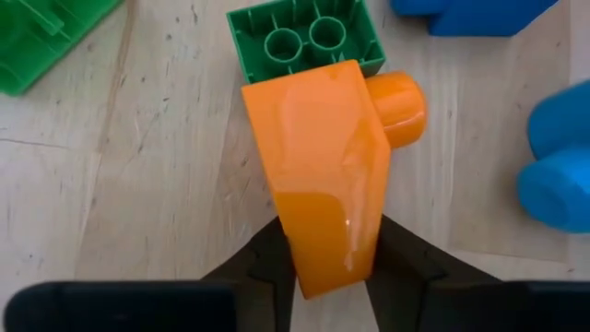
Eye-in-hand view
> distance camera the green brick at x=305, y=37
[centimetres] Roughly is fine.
11 centimetres
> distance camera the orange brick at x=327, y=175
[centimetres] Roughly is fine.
8 centimetres
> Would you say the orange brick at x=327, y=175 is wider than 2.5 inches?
no
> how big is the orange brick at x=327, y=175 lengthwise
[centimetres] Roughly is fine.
6 centimetres
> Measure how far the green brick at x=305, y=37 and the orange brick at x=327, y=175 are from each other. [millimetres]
55 millimetres
